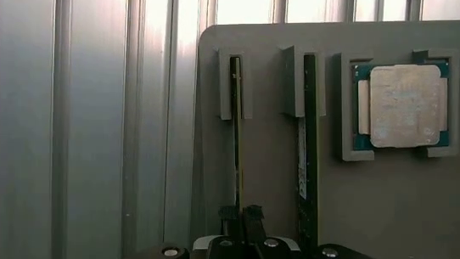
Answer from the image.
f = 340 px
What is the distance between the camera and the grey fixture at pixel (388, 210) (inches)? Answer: 7.5
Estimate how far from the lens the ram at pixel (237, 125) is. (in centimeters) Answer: 16.1
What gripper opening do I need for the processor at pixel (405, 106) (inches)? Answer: 2.0
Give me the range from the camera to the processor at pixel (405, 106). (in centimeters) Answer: 17.5
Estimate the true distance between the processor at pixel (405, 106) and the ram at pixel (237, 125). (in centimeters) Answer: 9.1
